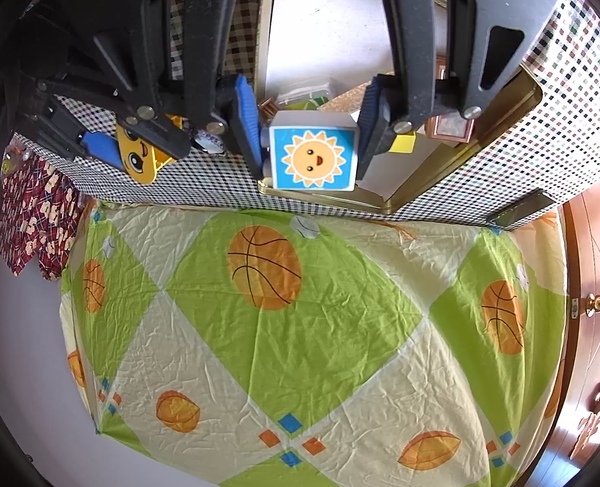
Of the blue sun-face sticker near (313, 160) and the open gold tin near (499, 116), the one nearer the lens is the blue sun-face sticker.
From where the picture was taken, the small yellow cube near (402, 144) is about 20.7 cm away.
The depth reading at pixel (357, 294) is 41.5 cm.
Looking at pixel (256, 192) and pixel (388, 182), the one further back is pixel (256, 192).
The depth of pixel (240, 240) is 46.8 cm.
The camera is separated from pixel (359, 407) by 35.5 cm.
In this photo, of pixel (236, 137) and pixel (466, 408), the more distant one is pixel (466, 408).
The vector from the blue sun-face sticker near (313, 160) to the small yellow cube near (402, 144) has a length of 15.7 cm.
